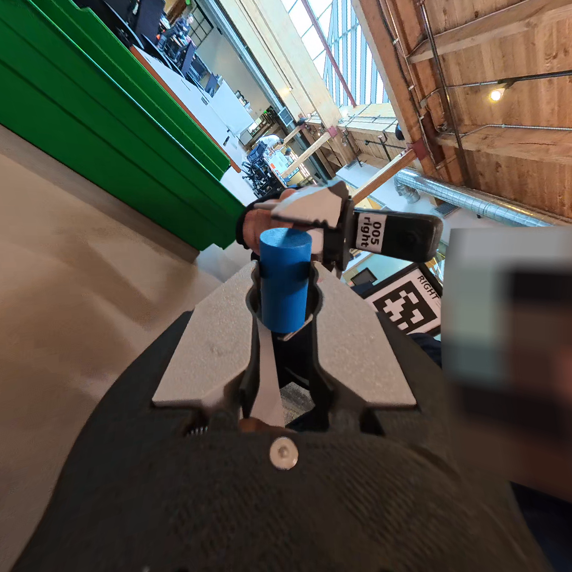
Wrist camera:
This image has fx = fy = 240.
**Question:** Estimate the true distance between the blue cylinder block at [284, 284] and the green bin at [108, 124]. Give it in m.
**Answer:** approx 0.244 m

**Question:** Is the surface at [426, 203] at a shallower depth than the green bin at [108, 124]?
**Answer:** No.

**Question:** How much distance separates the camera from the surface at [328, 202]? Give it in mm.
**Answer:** 176 mm, roughly.

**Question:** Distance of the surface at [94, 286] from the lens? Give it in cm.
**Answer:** About 19.2 cm from the camera.

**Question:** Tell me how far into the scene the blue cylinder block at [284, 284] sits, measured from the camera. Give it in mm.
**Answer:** 136 mm.

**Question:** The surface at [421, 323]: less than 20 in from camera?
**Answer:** No.

